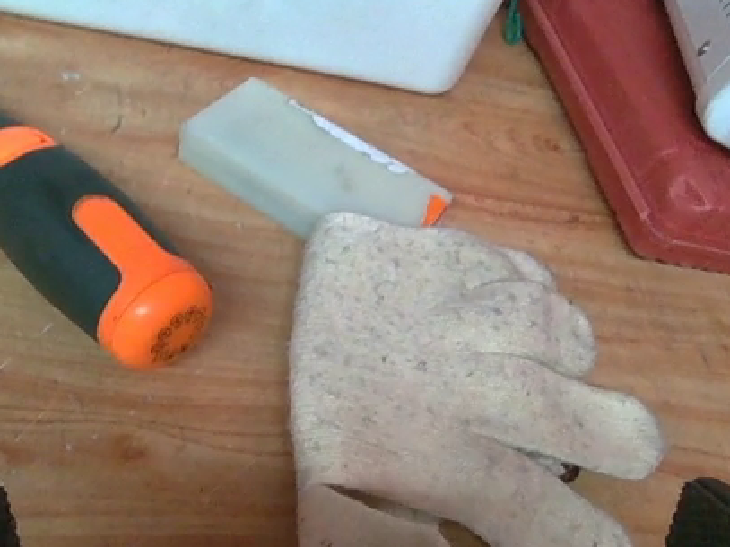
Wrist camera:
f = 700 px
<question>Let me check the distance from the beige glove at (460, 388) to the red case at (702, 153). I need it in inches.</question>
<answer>7</answer>
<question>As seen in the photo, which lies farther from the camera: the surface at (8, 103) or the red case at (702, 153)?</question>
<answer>red case at (702, 153)</answer>
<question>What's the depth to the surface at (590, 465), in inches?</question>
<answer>8</answer>
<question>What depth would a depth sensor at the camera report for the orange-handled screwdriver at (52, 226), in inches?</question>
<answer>7</answer>
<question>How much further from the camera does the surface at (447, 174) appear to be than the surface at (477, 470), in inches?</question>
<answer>5</answer>
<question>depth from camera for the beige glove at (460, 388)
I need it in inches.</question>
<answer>8</answer>
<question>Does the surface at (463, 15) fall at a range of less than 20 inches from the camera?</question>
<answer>yes</answer>
